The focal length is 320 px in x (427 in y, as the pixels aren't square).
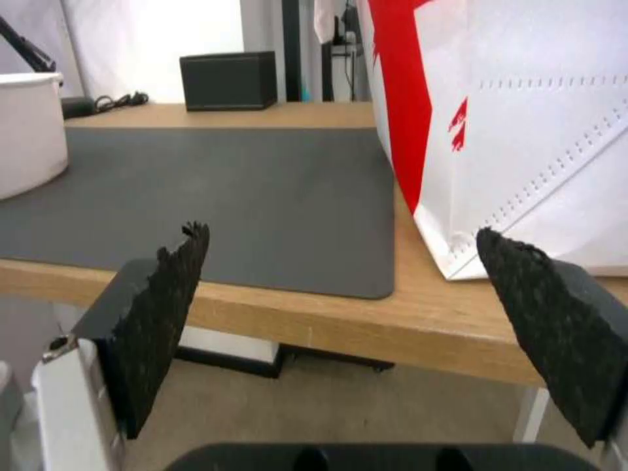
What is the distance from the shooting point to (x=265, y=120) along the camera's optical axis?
0.636 metres

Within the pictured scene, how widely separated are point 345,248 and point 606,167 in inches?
6.14

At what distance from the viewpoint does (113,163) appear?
1.508ft

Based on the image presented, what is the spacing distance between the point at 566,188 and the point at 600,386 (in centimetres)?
14.0

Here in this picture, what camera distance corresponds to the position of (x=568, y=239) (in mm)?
187

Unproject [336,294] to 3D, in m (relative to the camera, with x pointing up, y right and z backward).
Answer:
(-0.027, 0.012, -0.198)

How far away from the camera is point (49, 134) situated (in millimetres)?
395

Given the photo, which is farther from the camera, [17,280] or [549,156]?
[17,280]

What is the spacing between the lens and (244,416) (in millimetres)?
1123

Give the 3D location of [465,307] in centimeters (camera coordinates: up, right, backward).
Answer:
(-3.1, 8.6, -18.6)

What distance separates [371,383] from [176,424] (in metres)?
0.710

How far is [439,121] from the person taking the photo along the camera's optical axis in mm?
190

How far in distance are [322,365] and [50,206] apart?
106.3 cm

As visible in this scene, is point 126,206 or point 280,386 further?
point 280,386

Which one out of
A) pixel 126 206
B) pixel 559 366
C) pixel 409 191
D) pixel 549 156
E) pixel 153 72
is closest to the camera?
pixel 559 366

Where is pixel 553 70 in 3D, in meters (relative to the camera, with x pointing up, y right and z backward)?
(0.065, 0.124, -0.167)

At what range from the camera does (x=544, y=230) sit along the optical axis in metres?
0.189

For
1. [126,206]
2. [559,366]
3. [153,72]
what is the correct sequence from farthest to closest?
[153,72] → [126,206] → [559,366]

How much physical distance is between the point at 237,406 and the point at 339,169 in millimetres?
986

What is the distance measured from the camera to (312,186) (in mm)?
341

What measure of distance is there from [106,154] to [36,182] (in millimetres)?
125

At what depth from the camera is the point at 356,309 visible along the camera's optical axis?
188 millimetres
